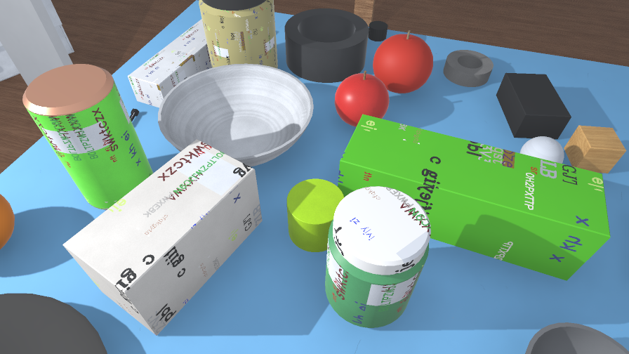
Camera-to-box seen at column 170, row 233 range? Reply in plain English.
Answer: The box seen at column 170, row 233 is at a depth of 28.0 centimetres.
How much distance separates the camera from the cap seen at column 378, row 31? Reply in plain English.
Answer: The cap seen at column 378, row 31 sits 58.8 centimetres from the camera.
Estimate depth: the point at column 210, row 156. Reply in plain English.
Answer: The estimated depth of the point at column 210, row 156 from the camera is 33.1 centimetres.
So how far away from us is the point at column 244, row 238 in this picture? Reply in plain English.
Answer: The camera is separated from the point at column 244, row 238 by 36.0 centimetres.
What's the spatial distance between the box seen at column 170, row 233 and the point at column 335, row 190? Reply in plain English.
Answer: As the crow flies, the box seen at column 170, row 233 to the point at column 335, row 190 is 13.9 centimetres.
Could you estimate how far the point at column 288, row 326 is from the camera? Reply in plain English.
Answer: In this image, the depth of the point at column 288, row 326 is roughly 31.0 centimetres.
